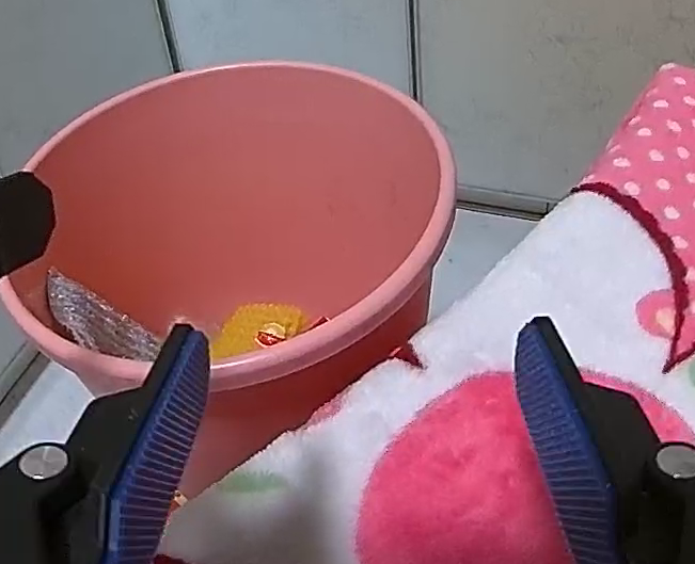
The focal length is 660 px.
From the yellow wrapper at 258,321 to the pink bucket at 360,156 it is 0.114m.
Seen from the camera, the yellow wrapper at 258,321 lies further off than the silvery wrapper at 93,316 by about 0.056m.
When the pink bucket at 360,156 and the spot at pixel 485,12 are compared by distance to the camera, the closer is the pink bucket at 360,156.
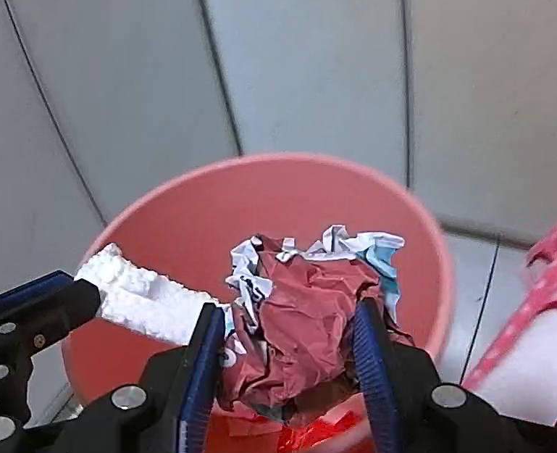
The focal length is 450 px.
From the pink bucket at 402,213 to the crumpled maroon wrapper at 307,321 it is 0.158m.
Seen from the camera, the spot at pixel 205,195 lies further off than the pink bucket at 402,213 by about 0.061m.
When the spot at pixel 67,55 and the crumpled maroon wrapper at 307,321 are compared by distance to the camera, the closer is the crumpled maroon wrapper at 307,321.
